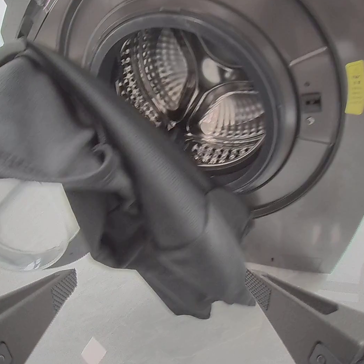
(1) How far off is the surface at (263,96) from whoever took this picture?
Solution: 18.6cm
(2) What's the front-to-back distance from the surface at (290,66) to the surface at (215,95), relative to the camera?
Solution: 34.7cm
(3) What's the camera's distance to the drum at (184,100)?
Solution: 54.5cm
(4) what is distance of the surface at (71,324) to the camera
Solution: 53.1cm
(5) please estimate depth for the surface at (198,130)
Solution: 60.3cm
